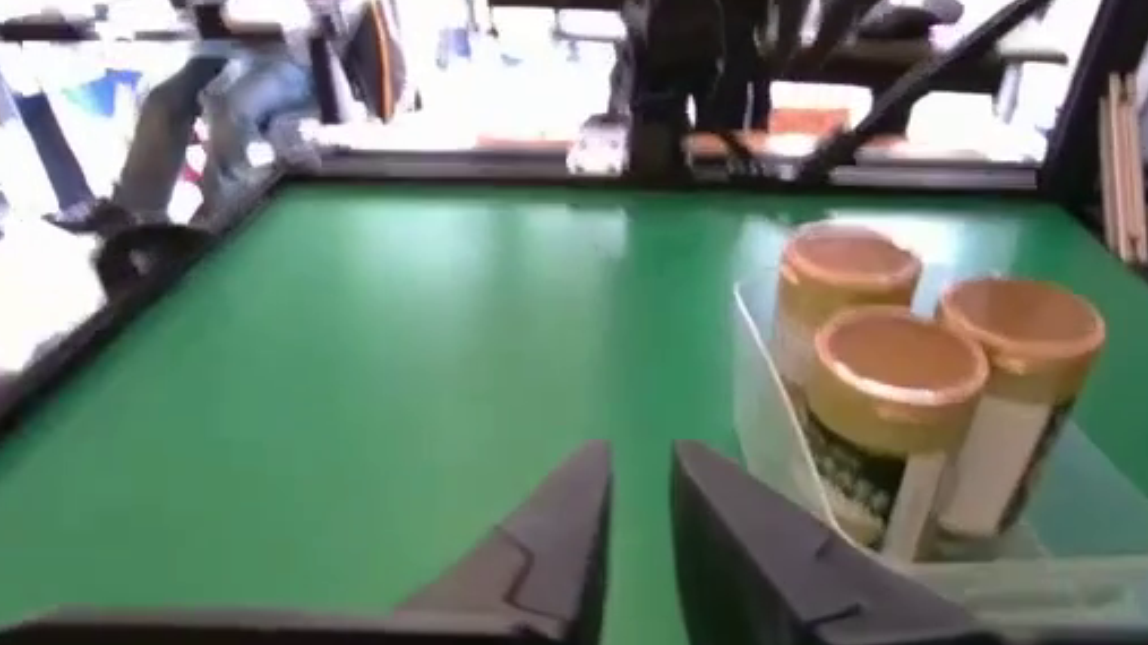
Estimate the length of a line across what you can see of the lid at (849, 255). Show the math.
Actual size ≈ 5.6 cm
Endpoints: (786, 248), (921, 264)
Size in the image = √((921 - 786)² + (264 - 248)²) = 136 px
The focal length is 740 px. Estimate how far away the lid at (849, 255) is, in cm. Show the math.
Distance from the camera = focal length · actual size / size in the image = 740 · 5.6 / 136 = 30.5 cm
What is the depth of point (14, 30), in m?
1.773
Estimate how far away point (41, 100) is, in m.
2.460
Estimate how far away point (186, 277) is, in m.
0.551
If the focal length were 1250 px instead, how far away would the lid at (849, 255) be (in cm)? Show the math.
Distance from the camera = focal length · actual size / size in the image = 1250 · 5.6 / 136 = 51.5 cm
